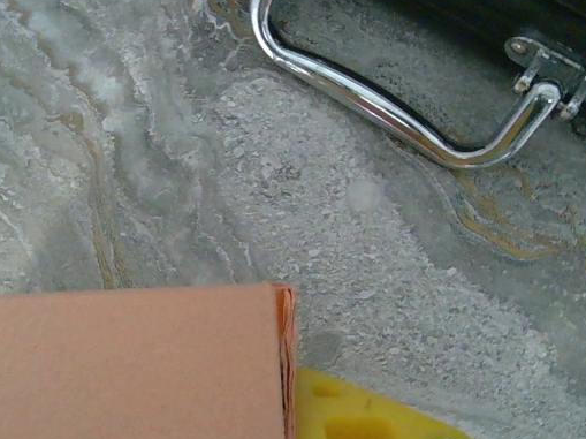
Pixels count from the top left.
the surface at column 421, row 378 observed depth	15cm.
camera range to the surface at column 467, row 69	17cm.
the surface at column 530, row 331 / the surface at column 467, row 69 distance	9cm.
the surface at column 259, row 121 range from camera	17cm.
measured depth of the surface at column 485, row 103	17cm.
viewer distance to the surface at column 330, row 201	16cm.
the surface at column 530, row 331 depth value	15cm.
